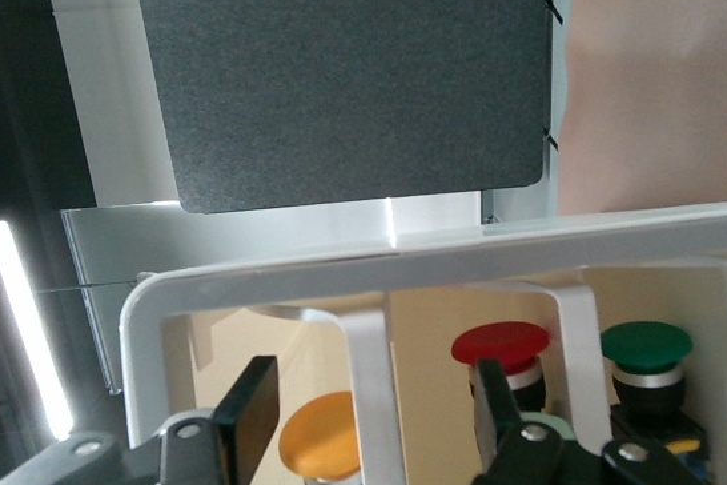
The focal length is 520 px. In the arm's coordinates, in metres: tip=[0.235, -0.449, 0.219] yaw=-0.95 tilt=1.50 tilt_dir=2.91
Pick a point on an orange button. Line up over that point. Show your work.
Orange button: pixel (317, 445)
Where the gripper would land: (568, 377)
Gap right in the image ≈ 0.007 m, after correcting for the viewing angle (in raw pixels, the point is left of the landing spot)
Gap up in the image ≈ -0.016 m
Image right, in the arm's axes = (cos(yaw), sin(yaw)) = (cos(-0.95), sin(-0.95)) = (0.582, -0.813)
Image up, in the arm's axes = (-sin(yaw), cos(yaw)) = (0.813, 0.582)
Move = gap right · image right + gap up · image up = 0.007 · (0.582, -0.813) + (-0.016) · (0.813, 0.582) = (-0.009, -0.015) m
New position = tip + move = (0.235, -0.449) + (-0.009, -0.015) = (0.226, -0.464) m
Length of the move = √((-0.009)² + (-0.015)²) = 0.017 m
Lined up to begin with (within 0.02 m)? 0.017 < 0.02, so yes
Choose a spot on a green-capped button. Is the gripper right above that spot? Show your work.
Green-capped button: pixel (643, 345)
Where the gripper would land: (568, 377)
Gap right in the image ≈ -0.029 m, after correcting for the viewing angle (in raw pixels, the point is right of the landing spot)
Gap up in the image ≈ -0.043 m, after correcting for the viewing angle (in raw pixels, the point is above the landing spot)
Image right, in the arm's axes = (cos(yaw), sin(yaw)) = (cos(-0.95), sin(-0.95)) = (0.582, -0.813)
Image up, in the arm's axes = (-sin(yaw), cos(yaw)) = (0.813, 0.582)
Move = gap right · image right + gap up · image up = -0.029 · (0.582, -0.813) + (-0.043) · (0.813, 0.582) = (-0.052, -0.001) m
New position = tip + move = (0.235, -0.449) + (-0.052, -0.001) = (0.183, -0.450) m
Length of the move = √((-0.052)² + (-0.001)²) = 0.052 m
Lined up (within 0.02 m)? 0.052 ≥ 0.02, so no
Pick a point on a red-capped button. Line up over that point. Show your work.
Red-capped button: pixel (510, 341)
Where the gripper would land: (568, 377)
Gap right in the image ≈ -0.024 m
Gap up in the image ≈ -0.018 m, after correcting for the viewing angle (in raw pixels, the point is above the landing spot)
Image right, in the arm's axes = (cos(yaw), sin(yaw)) = (cos(-0.95), sin(-0.95)) = (0.582, -0.813)
Image up, in the arm's axes = (-sin(yaw), cos(yaw)) = (0.813, 0.582)
Move = gap right · image right + gap up · image up = -0.024 · (0.582, -0.813) + (-0.018) · (0.813, 0.582) = (-0.029, 0.009) m
New position = tip + move = (0.235, -0.449) + (-0.029, 0.009) = (0.206, -0.440) m
Length of the move = √((-0.029)² + 0.009²) = 0.030 m
Lined up to begin with (within 0.02 m)? 0.030 ≥ 0.02, so no
